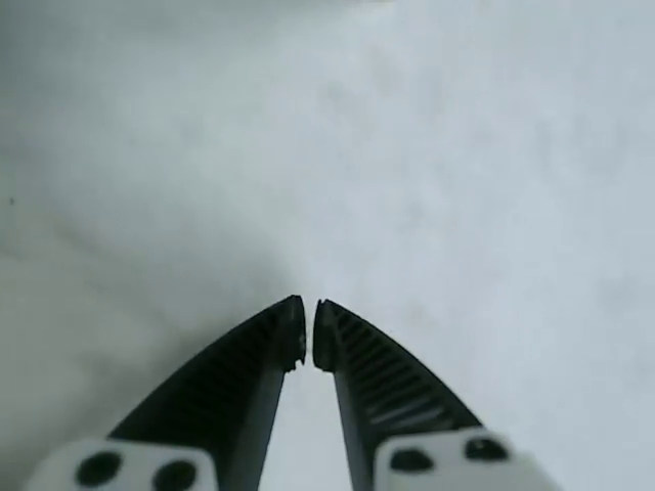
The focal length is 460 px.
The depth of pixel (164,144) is 14.3 centimetres.
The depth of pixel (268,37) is 15.1 centimetres.
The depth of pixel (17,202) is 13.2 centimetres.
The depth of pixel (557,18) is 18.4 centimetres.
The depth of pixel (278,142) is 15.2 centimetres.
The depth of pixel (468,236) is 17.1 centimetres.
